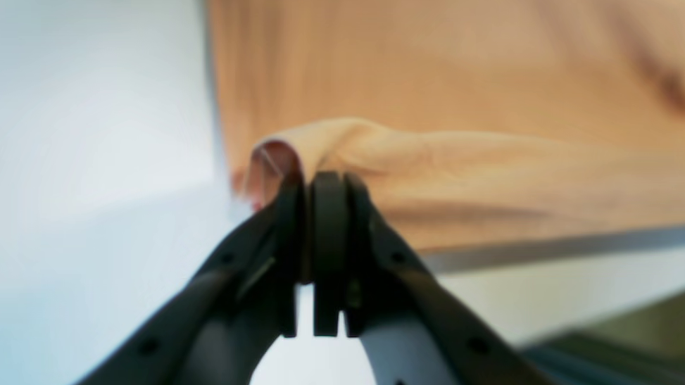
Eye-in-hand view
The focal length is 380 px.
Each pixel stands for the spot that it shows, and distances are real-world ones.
The Euclidean distance from the point at (163, 298) to the point at (175, 181) measures 2 inches.
Relative to the camera, the point at (204, 6) sits at a depth of 6 inches.
Of the point at (421, 283) and the point at (137, 262), the lower depth value goes to the point at (421, 283).
The camera is separated from the point at (163, 298) by 6 inches.
Of the point at (121, 116) and the point at (482, 80), the camera is closer to the point at (121, 116).
